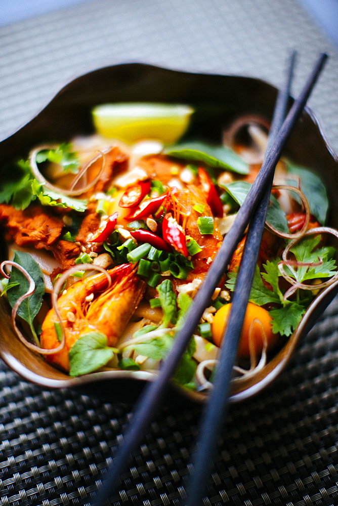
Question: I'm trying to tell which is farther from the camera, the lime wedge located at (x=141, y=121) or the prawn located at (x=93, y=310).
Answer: lime wedge

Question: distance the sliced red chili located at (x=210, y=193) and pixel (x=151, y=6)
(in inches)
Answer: 8.8

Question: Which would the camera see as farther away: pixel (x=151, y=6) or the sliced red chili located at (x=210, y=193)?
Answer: pixel (x=151, y=6)

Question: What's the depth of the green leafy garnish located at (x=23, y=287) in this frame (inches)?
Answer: 9.5

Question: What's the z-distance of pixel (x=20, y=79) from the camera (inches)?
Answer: 14.0

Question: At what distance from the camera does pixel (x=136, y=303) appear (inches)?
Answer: 9.4

